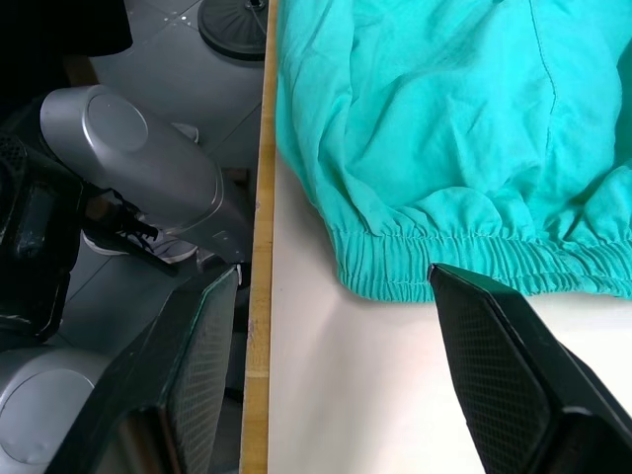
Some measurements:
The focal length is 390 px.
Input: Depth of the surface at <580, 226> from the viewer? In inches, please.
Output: It's 6.0in away.
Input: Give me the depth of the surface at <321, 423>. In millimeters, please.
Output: The camera is 132mm from the surface at <321, 423>.
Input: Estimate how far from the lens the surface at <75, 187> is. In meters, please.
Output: Approximately 0.312m.
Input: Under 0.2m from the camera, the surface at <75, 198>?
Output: Nope
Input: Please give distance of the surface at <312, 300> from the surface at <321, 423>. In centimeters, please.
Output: About 4.4cm, straight-line.
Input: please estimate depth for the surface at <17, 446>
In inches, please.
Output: 9.2in or so.
